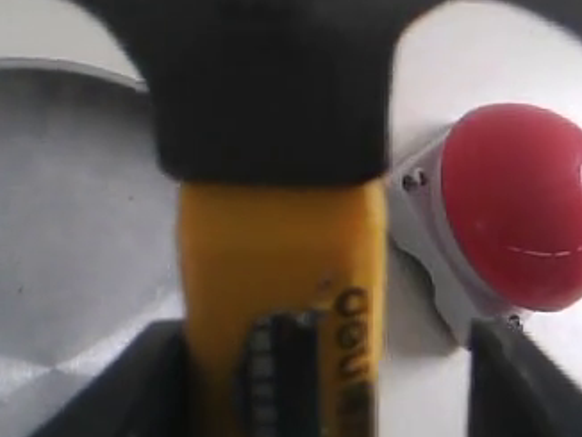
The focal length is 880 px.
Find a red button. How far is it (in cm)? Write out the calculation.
Pixel: (532, 202)
Endpoints: (531, 106), (531, 309)
Apparent size = 309 - 106 = 203 px
Physical size ≈ 8.6 cm
Depth = focal length · physical size / apparent size = 880 · 8.6 / 203 = 37.3 cm
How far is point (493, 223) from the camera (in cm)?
34.3
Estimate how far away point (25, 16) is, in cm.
32.9
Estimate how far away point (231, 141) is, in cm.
9.6
